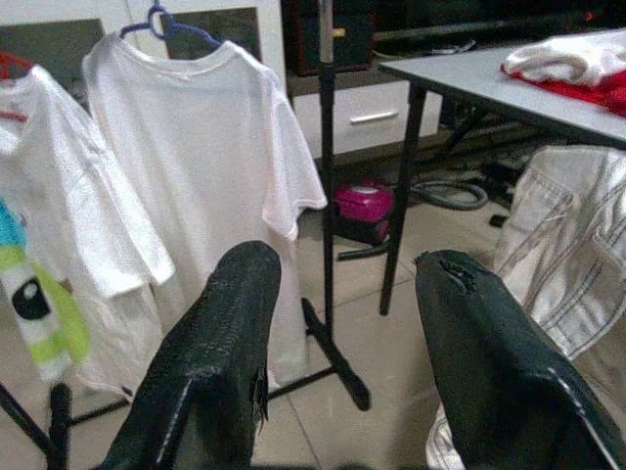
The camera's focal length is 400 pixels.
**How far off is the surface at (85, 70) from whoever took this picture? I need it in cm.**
About 59.4cm.

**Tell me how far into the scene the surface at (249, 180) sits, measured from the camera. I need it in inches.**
Approximately 24.3in.

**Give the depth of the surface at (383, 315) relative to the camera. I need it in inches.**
The surface at (383, 315) sits about 45.0in away.

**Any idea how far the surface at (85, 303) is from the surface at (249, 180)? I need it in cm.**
Around 34.7cm.

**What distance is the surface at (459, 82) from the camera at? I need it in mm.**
It's roughly 686mm from the lens.

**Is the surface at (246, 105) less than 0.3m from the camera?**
Nope.

